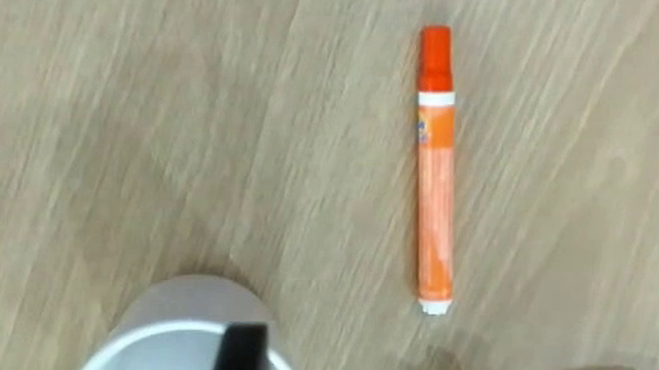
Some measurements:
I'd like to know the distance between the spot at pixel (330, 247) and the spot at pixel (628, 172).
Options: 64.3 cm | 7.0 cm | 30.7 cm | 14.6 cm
14.6 cm
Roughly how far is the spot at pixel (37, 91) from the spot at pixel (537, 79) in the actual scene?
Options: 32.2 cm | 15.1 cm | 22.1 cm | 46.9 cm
22.1 cm
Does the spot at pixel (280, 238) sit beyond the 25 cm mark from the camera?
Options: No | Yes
Yes
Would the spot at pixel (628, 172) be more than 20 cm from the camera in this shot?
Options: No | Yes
Yes
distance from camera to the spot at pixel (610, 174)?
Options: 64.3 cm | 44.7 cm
44.7 cm
